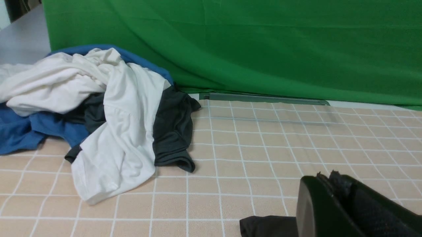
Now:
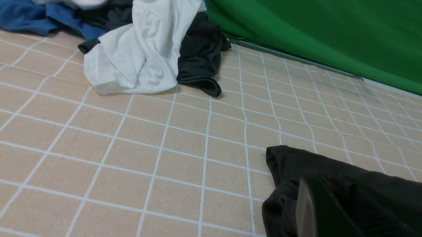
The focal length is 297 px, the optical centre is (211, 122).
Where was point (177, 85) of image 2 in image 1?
[156, 169]
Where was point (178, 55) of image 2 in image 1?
[152, 140]
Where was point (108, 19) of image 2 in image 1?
[85, 121]
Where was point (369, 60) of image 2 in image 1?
[331, 85]
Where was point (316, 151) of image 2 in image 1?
[285, 208]
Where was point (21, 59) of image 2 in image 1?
[19, 184]
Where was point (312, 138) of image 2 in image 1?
[281, 193]
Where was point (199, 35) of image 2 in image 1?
[168, 111]
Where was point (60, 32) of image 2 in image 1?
[47, 139]
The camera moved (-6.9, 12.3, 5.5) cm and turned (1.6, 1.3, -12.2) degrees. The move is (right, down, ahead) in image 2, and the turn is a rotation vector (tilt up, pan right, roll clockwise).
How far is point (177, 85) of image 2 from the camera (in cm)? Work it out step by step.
Match in image 1: (156, 169)
Lens distortion: small
Without the rotation = (156, 169) rotated by (-1.6, -1.3, 12.2) degrees = (139, 164)
Parallax in y = 164 - 85 = 79 px
Pixels from centre = 164 - 122 = 42 px
Depth = (focal length × move down - pixels from centre × move ahead) / parallax = (297 × 12.3 - 42 × 5.5) / 79 = (3653.1 - 231) / 79 = 3422.1 / 79 = 43.3 cm
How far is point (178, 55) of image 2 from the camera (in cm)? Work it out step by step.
Match in image 1: (152, 140)
Lens distortion: small
Without the rotation = (152, 140) rotated by (-1.6, -1.3, 12.2) degrees = (142, 135)
Parallax in y = 135 - 55 = 80 px
Pixels from centre = 135 - 122 = 13 px
Depth = (focal length × move down - pixels from centre × move ahead) / parallax = (297 × 12.3 - 13 × 5.5) / 80 = (3653.1 - 71.5) / 80 = 3581.6 / 80 = 44.8 cm
